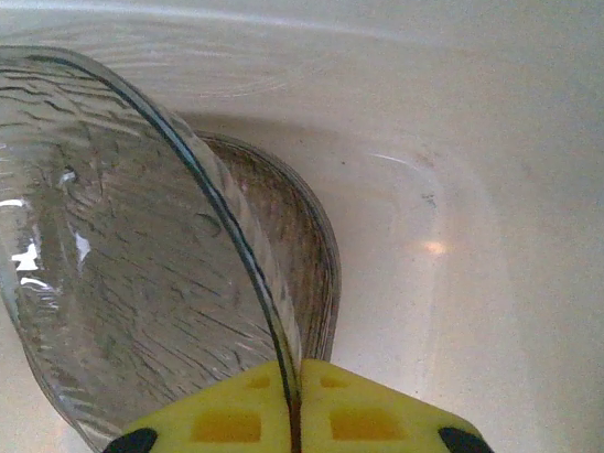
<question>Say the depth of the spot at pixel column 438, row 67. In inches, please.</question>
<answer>about 7.4 inches</answer>
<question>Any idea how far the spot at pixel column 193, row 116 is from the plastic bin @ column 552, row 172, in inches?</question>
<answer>about 6.5 inches</answer>
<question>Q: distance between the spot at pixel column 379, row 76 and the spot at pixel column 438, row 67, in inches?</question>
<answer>about 1.0 inches</answer>
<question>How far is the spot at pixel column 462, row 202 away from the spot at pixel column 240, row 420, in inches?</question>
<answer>about 6.0 inches</answer>
